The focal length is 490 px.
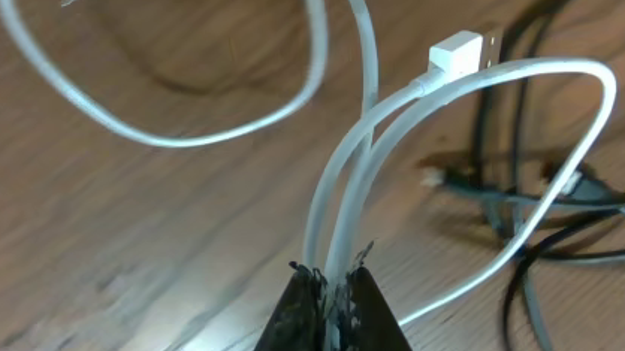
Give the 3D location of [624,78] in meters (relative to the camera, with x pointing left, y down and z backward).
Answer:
(-0.156, -0.048, -0.235)

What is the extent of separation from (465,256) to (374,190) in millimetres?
58

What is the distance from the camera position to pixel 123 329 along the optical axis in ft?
0.70

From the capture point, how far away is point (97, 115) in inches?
7.67

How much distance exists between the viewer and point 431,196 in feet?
0.75

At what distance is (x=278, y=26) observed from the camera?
0.658 ft

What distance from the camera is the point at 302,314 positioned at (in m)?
0.08

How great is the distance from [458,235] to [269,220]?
0.298 ft

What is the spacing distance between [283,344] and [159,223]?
0.15 m

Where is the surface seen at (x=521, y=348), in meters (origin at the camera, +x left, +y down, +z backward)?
(-0.107, 0.088, -0.253)

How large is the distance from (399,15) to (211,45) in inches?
3.26

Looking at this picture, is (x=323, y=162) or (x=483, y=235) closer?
(x=323, y=162)

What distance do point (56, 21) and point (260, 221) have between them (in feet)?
0.38

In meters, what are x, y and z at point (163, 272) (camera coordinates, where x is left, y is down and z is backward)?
(0.063, 0.041, -0.212)

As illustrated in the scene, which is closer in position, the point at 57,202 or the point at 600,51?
the point at 57,202

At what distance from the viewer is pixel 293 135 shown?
0.690 ft

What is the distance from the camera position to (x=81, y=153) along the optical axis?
0.20m

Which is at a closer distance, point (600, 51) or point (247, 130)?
point (247, 130)

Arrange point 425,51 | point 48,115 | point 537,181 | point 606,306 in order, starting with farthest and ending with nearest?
1. point 606,306
2. point 537,181
3. point 425,51
4. point 48,115

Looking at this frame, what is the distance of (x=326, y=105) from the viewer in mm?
210

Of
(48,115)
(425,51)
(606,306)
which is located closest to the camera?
(48,115)

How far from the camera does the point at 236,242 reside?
21.5cm

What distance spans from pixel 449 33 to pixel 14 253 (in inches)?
8.12
